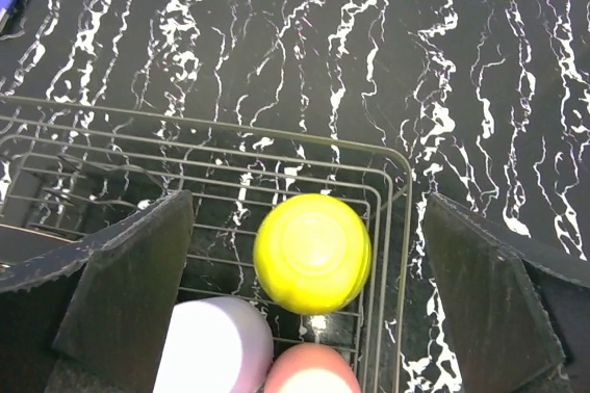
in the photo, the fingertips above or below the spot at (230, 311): Above
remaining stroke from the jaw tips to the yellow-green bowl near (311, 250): 2.7 inches
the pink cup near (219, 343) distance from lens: 9.3 inches
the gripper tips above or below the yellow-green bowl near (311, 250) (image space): Above
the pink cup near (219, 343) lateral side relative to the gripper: Left
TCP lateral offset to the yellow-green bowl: 0.2 inches to the right
